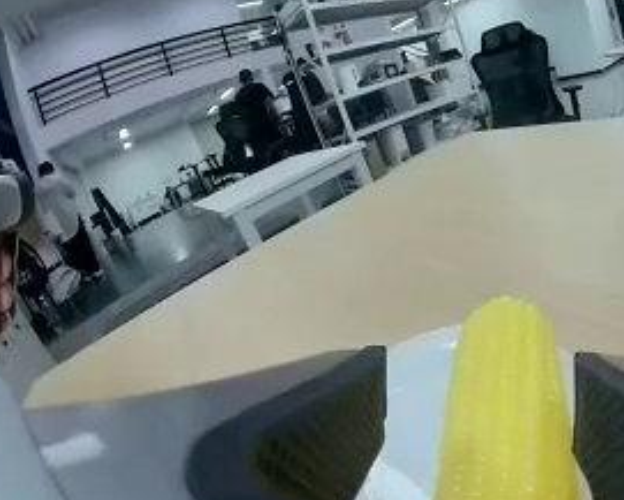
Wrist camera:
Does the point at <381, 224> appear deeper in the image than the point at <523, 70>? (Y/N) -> N
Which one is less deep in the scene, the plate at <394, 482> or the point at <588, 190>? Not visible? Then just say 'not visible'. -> plate at <394, 482>
